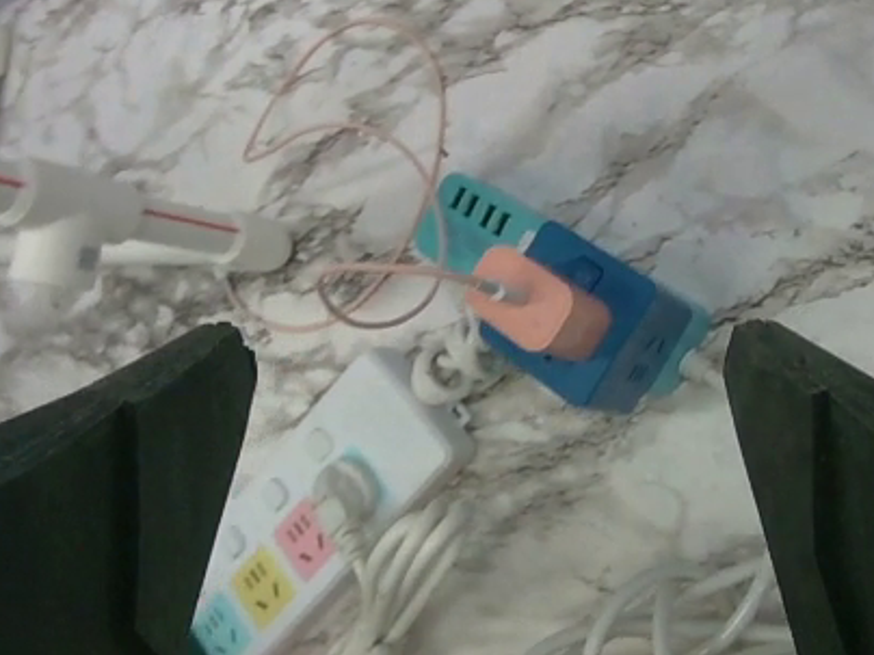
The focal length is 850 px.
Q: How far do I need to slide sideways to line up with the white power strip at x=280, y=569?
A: That's 128 mm left.
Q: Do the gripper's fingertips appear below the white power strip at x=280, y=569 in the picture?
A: No.
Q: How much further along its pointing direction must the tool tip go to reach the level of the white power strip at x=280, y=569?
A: Around 76 mm to go.
